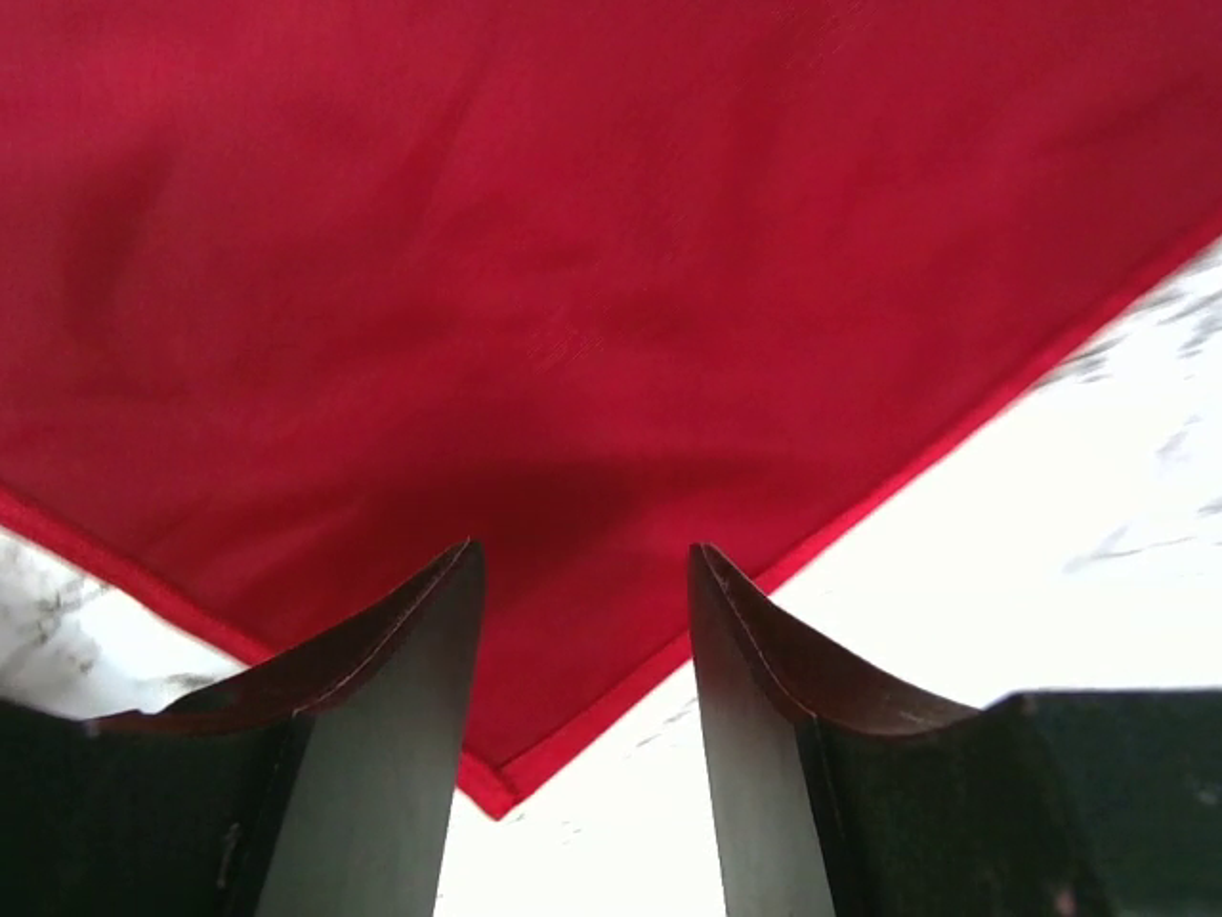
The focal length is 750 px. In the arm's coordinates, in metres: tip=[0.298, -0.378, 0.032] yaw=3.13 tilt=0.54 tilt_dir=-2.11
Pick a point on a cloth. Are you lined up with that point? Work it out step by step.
Cloth: at (600, 285)
Going straight down, the gripper lands at: (563, 520)
Gap right in the image ≈ 0.008 m
Gap up in the image ≈ 0.051 m
Image right, in the arm's axes = (cos(yaw), sin(yaw)) = (cos(3.13), sin(3.13)) = (-1.000, 0.012)
Image up, in the arm's axes = (-sin(yaw), cos(yaw)) = (-0.012, -1.000)
Move = gap right * image right + gap up * image up = 0.008 * (-1.000, 0.012) + 0.051 * (-0.012, -1.000) = (-0.009, -0.051) m
Goal = tip + move = (0.298, -0.378) + (-0.009, -0.051) = (0.289, -0.429) m
Distance to move = sqrt((-0.009)^2 + (-0.051)^2) = 0.052 m
Lined up (within 0.02 m)? 0.052 >= 0.02, so no
